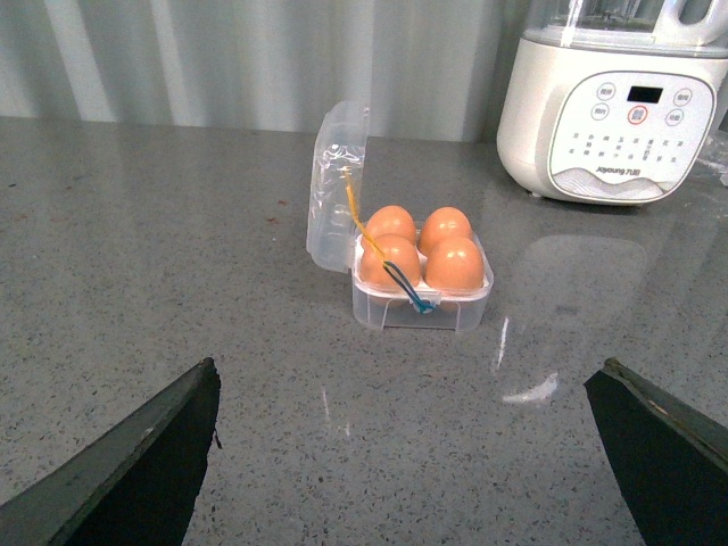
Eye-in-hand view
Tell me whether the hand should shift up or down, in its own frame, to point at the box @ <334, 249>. To aim directly at the box @ <334, 249>, the end effector must shift, in its own frame, down.
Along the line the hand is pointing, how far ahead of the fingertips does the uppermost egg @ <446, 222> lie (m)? The uppermost egg @ <446, 222> is 0.248 m ahead.
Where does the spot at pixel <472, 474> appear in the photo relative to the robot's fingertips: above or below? The spot at pixel <472, 474> appears below the robot's fingertips in the photo.
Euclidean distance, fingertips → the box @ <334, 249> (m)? 0.208 m in a straight line.
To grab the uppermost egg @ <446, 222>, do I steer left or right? Should be right.
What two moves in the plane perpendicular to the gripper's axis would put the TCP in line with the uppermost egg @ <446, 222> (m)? Go 0.056 m to the right and 0.068 m down.
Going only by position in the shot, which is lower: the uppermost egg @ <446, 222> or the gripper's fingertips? The gripper's fingertips are lower in the shot.
